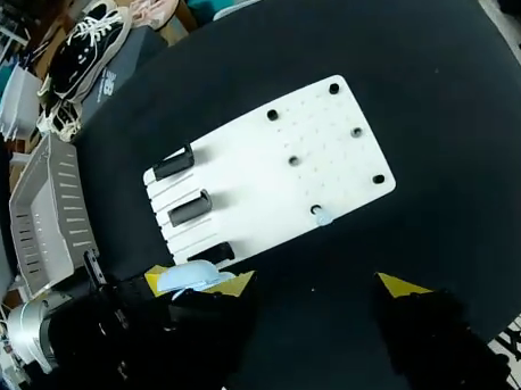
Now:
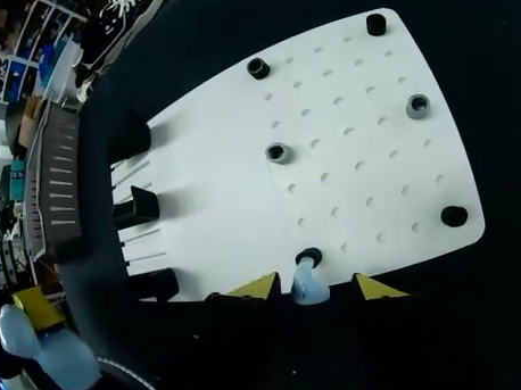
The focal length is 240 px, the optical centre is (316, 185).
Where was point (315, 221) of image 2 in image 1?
[314, 191]
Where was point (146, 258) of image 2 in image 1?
[198, 242]
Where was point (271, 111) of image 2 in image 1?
[282, 139]
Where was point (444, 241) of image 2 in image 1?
[376, 191]
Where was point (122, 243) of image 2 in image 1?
[166, 241]
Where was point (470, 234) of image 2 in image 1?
[388, 187]
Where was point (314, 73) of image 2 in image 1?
[303, 117]
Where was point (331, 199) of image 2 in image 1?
[321, 179]
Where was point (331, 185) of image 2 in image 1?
[319, 173]
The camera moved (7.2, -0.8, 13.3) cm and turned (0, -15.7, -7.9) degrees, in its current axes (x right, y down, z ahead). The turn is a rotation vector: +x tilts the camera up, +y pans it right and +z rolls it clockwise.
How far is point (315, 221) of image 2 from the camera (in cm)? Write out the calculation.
Match in image 1: (314, 191)
Lens distortion: small
With the camera's turn undone = (314, 191) rotated by (0, 15.7, 7.9) degrees = (380, 196)
Parallax in x = 380 - 315 = 65 px
Pixels from centre = 380 - 316 = 64 px
Depth = (focal length × move right - pixels from centre × move ahead) / parallax = (240 × 7.2 - 64 × 13.3) / 65 = (1728 - 851.2) / 65 = 876.8 / 65 = 13.5 cm
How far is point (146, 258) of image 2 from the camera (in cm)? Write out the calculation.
Match in image 1: (198, 242)
Lens distortion: too large to triangulate
Estimated depth ≈ 16.9 cm
